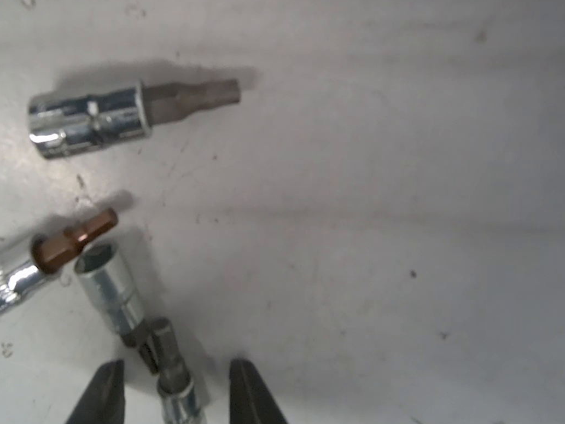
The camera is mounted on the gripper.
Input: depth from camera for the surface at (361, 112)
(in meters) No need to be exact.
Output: 0.08m.
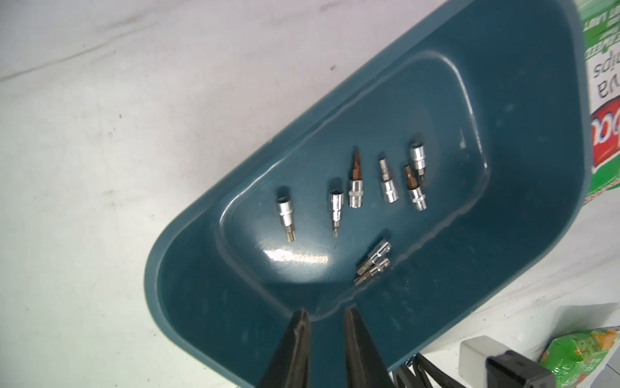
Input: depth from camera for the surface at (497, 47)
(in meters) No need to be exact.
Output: 0.13m.
